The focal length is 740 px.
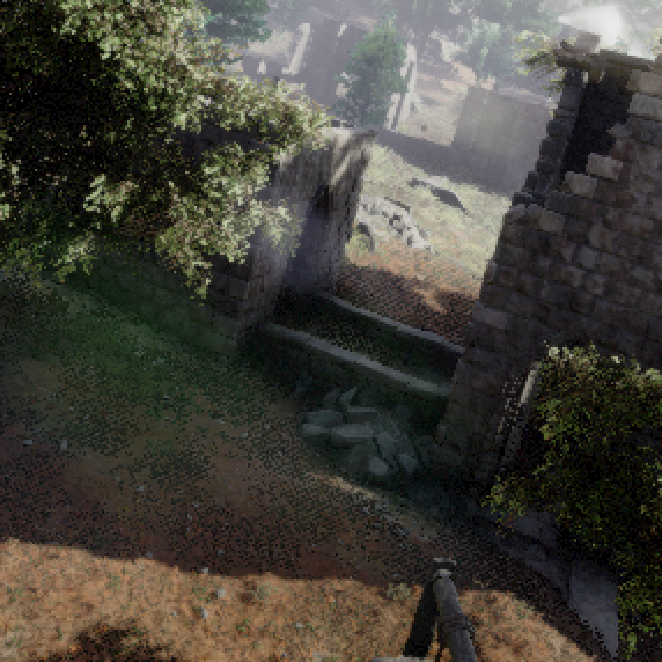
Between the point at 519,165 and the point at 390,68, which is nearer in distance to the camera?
the point at 390,68

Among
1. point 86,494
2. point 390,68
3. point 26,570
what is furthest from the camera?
point 390,68

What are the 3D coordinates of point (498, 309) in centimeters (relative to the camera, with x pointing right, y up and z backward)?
(322, 46, -1409)

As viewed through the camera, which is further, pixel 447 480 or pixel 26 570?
pixel 447 480

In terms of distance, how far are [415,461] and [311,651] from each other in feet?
16.6

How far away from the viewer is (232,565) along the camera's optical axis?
11.5 meters

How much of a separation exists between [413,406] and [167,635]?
749 centimetres

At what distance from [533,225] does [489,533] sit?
5.81 meters

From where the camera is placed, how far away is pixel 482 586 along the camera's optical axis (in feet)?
39.8

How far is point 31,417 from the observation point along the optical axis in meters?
12.6

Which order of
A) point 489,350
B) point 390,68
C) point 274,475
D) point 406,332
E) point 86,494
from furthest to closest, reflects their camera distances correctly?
point 390,68, point 406,332, point 489,350, point 274,475, point 86,494

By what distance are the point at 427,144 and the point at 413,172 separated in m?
5.72

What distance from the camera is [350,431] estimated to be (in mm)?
15400

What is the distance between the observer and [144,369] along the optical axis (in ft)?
49.3

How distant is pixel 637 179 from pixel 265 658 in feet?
30.6

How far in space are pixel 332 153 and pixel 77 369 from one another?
7427 millimetres

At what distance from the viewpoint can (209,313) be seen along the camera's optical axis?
53.9ft

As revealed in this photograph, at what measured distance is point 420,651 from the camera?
10298 millimetres

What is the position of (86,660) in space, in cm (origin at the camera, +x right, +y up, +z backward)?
(-265, -351, -953)

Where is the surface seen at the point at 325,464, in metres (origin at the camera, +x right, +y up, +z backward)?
(-0.04, -2.37, -14.98)

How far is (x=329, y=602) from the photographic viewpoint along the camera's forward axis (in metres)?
11.4

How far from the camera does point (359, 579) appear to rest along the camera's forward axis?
1195 centimetres

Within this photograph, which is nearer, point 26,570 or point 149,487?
point 26,570
